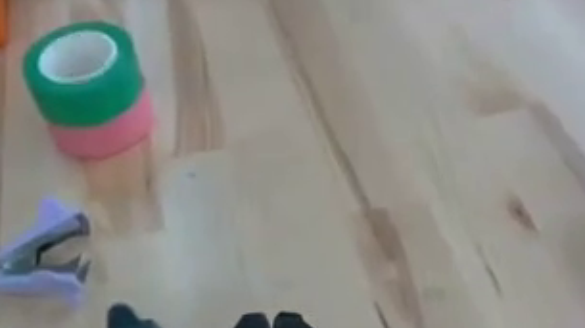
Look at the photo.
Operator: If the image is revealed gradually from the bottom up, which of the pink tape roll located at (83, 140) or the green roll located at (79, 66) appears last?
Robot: the green roll
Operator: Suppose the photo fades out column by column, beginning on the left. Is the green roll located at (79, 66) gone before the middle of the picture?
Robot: yes
